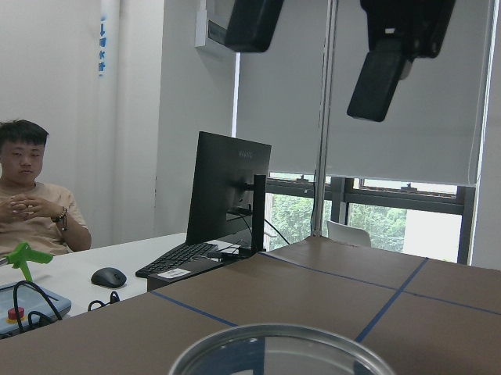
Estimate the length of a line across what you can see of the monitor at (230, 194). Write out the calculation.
Physical size ≈ 31.4 cm
Edges: (225, 236), (237, 138)
Size in the image = √((237 − 225)² + (236 − 138)²) = 99 px
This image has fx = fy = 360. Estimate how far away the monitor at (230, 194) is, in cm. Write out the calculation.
Distance from the camera = focal length × physical size ÷ size in the image = 360 × 31.4 ÷ 99 = 114.2 cm
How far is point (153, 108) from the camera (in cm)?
231.0
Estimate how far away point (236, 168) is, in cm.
116.5
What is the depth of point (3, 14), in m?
2.095
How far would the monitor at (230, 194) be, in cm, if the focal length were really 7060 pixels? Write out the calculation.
Distance from the camera = focal length × physical size ÷ size in the image = 7060 × 31.4 ÷ 99 = 2239.2 cm
